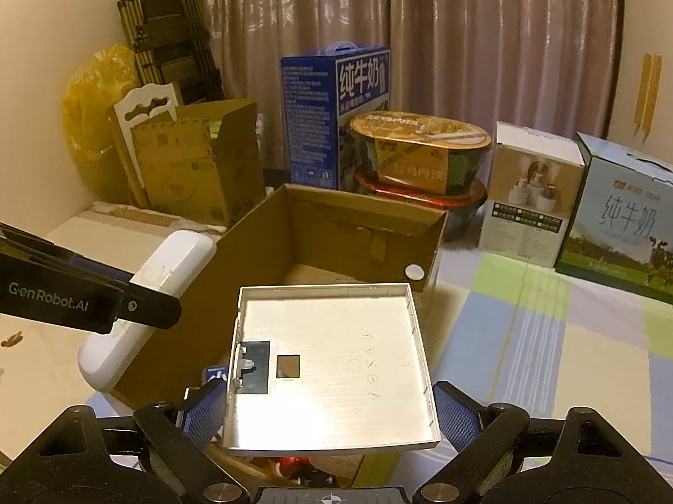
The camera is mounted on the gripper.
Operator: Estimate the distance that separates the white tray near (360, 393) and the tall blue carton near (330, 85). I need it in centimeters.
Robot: About 45.8 centimeters
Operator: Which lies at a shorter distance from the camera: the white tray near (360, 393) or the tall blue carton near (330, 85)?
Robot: The white tray
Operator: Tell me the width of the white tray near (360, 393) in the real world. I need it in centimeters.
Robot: About 8.1 centimeters
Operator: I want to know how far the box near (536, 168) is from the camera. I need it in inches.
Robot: About 16.8 inches
